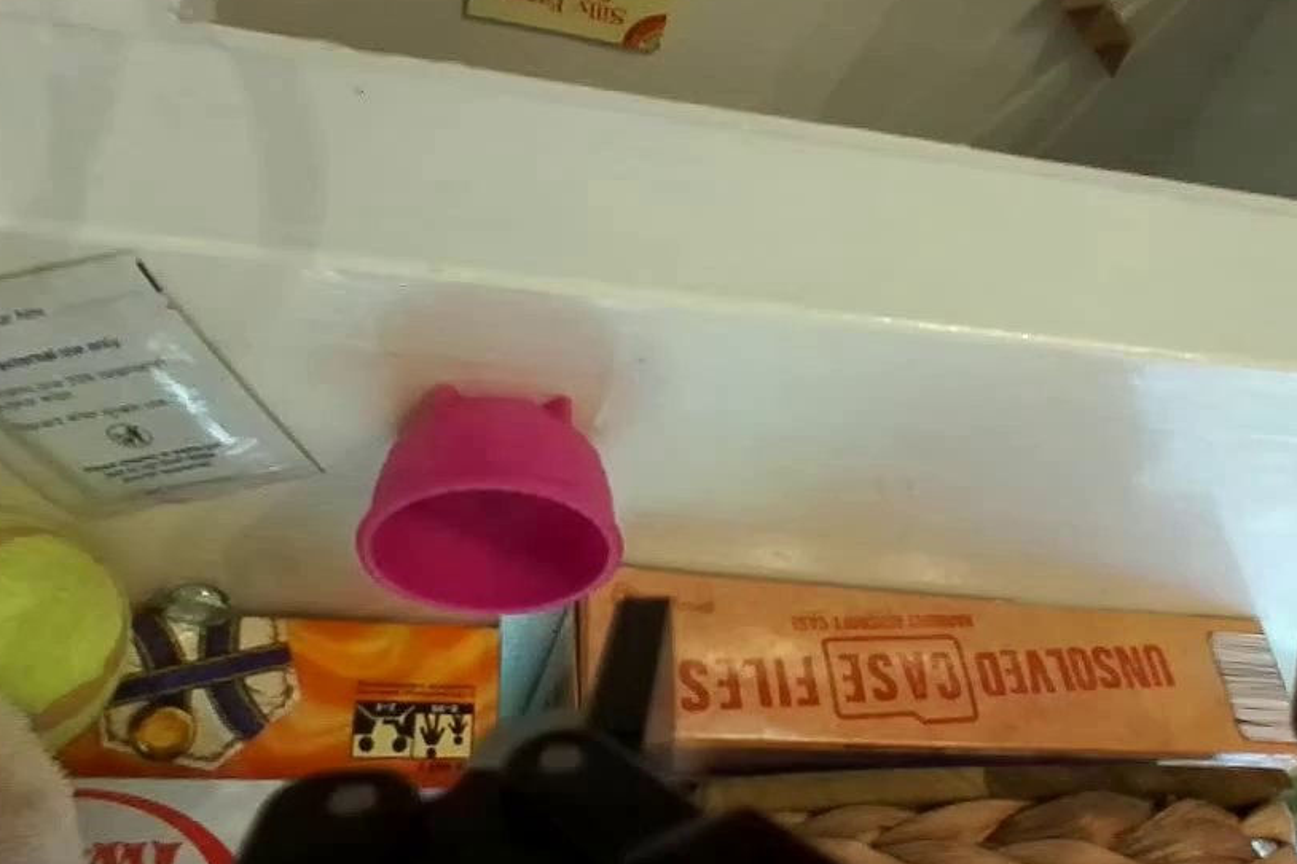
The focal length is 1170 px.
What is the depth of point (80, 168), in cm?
23.3
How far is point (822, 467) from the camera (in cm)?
31.7
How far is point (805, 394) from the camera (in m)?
0.289
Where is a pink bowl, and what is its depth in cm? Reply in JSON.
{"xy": [486, 534], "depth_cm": 29.8}
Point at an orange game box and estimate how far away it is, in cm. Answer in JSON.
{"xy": [819, 667], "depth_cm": 35.0}
